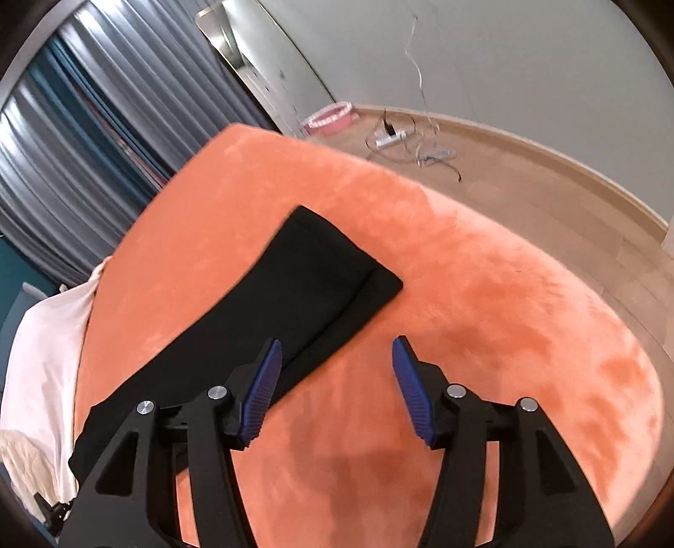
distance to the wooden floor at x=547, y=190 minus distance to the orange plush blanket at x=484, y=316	522 mm
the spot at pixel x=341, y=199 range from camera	293 mm
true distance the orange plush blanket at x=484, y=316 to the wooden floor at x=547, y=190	906 mm
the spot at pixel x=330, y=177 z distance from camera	335 mm
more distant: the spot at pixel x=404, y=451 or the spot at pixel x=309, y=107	The spot at pixel x=309, y=107
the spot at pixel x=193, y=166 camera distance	1029 mm
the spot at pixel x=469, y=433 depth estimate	55 mm
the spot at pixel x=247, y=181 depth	486 mm
